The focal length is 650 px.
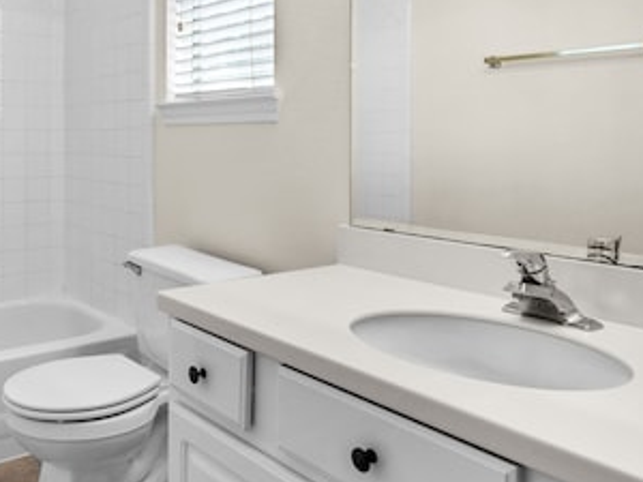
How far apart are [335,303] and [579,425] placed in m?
0.56

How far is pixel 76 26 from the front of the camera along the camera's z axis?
276 centimetres

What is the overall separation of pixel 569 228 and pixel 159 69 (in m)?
1.55

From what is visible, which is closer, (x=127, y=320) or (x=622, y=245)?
(x=622, y=245)

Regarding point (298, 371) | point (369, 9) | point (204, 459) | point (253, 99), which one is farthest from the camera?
point (253, 99)

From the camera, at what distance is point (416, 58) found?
151cm

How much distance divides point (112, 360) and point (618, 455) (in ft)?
5.04

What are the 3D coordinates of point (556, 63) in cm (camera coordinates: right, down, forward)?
(42, -34, 130)

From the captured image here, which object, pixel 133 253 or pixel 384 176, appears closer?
pixel 384 176

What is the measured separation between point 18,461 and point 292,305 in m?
1.52

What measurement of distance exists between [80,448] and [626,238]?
1320 mm

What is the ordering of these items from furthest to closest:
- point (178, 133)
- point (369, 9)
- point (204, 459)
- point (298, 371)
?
1. point (178, 133)
2. point (369, 9)
3. point (204, 459)
4. point (298, 371)

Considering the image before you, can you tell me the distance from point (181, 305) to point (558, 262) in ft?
2.29

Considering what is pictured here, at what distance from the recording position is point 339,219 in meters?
1.72

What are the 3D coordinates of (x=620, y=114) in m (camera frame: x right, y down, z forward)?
(0.49, -0.22, 1.23)

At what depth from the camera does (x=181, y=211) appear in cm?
226

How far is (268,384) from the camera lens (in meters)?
1.14

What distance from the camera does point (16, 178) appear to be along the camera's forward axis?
2.78 metres

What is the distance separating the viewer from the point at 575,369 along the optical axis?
1179 millimetres

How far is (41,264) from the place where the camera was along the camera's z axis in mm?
2914

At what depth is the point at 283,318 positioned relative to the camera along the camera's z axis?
1.18m

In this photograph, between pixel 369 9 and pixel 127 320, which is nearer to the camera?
pixel 369 9

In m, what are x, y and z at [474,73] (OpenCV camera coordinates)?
(0.31, -0.35, 1.42)
